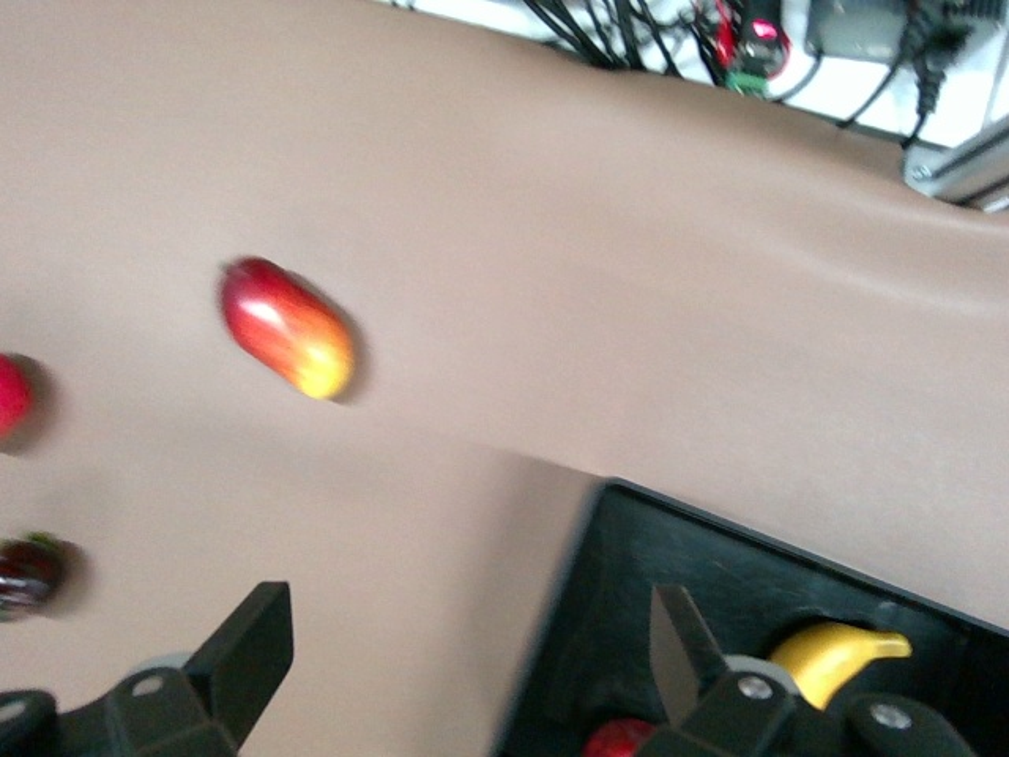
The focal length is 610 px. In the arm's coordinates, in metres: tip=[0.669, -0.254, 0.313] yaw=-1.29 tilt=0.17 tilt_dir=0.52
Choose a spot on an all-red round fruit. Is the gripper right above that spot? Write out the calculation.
All-red round fruit: at (625, 734)
Where the gripper would land: (514, 497)
Offset right in the picture ≈ 0.075 m
Offset up in the picture ≈ -0.161 m
Picture right, in the arm's axes = (cos(yaw), sin(yaw)) = (cos(-1.29), sin(-1.29)) = (0.277, -0.961)
Picture up, in the arm's axes = (-sin(yaw), cos(yaw)) = (0.961, 0.277)
Move = offset right * picture right + offset up * picture up = 0.075 * (0.277, -0.961) + (-0.161) * (0.961, 0.277) = (-0.134, -0.117) m
Goal = tip + move = (0.669, -0.254) + (-0.134, -0.117) = (0.535, -0.371) m
Distance to move = sqrt((-0.134)^2 + (-0.117)^2) = 0.178 m
Lined up (within 0.02 m)? 0.178 >= 0.02, so no
